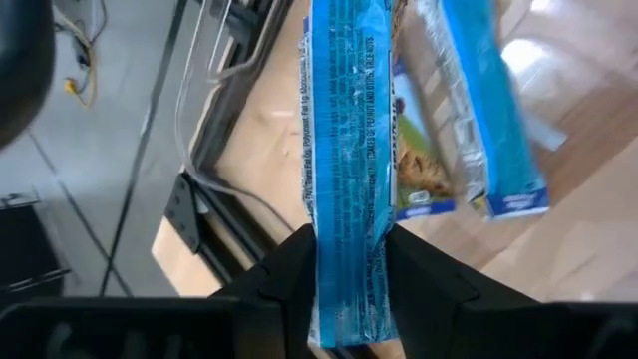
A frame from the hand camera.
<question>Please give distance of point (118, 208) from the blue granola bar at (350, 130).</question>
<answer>Around 297.1 centimetres</answer>
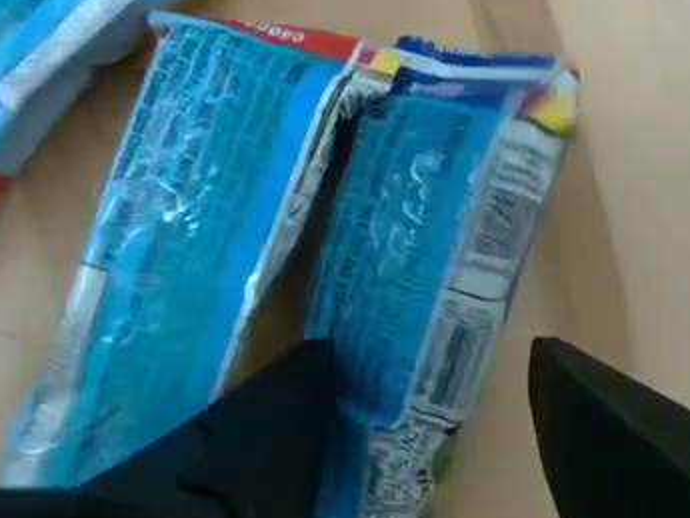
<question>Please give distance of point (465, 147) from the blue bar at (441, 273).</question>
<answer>Around 1.9 centimetres</answer>
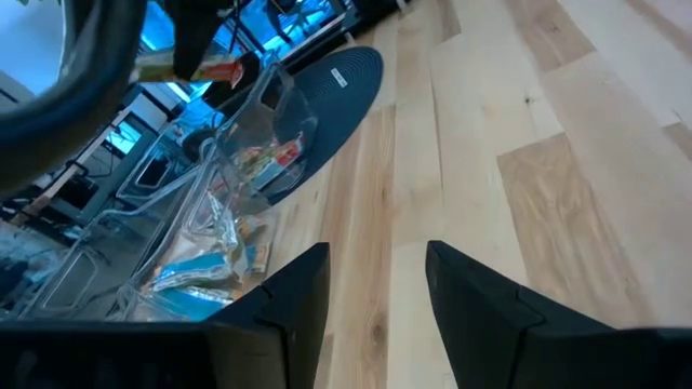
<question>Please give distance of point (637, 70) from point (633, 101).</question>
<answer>Around 3.0 centimetres</answer>
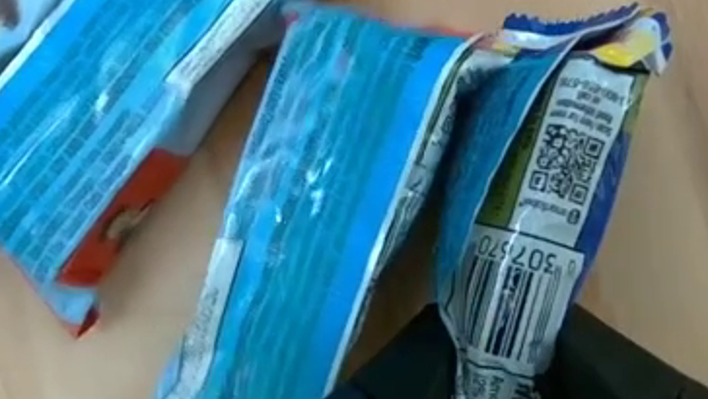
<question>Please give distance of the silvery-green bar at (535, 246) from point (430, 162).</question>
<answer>Around 2.2 centimetres</answer>
